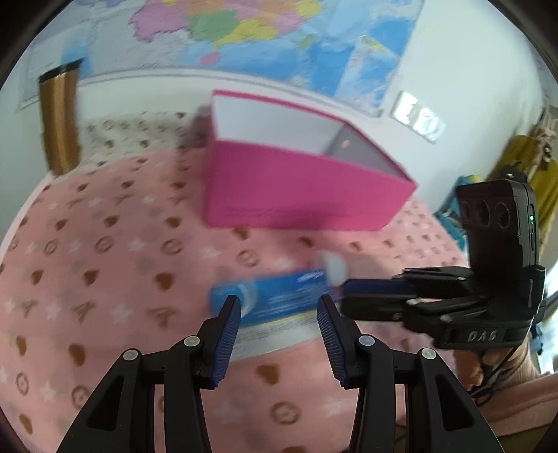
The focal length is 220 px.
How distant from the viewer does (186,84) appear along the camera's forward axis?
292 millimetres

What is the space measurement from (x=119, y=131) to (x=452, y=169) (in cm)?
108.1

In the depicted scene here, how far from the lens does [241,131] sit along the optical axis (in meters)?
0.37

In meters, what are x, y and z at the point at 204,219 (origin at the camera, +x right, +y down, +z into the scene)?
(-0.086, -0.030, 0.235)

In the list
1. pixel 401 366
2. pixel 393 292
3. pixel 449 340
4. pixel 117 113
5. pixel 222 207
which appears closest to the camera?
pixel 401 366

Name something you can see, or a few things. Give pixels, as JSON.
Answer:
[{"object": "brown cup", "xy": [59, 119]}, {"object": "blue box", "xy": [275, 296]}]

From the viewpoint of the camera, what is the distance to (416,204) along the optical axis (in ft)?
1.64

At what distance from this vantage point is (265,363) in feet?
0.50

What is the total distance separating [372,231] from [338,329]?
11.20 inches

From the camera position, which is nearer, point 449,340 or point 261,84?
point 449,340

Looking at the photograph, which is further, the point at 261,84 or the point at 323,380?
the point at 261,84

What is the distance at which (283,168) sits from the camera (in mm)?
196

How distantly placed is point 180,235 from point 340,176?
0.18 m

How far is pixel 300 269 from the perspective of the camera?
0.762 feet

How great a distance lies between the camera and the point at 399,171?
0.984ft

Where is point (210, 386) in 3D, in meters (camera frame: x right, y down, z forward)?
(-0.025, 0.051, 0.063)

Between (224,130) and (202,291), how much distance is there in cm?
32.0

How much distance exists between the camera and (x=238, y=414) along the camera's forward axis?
116 mm
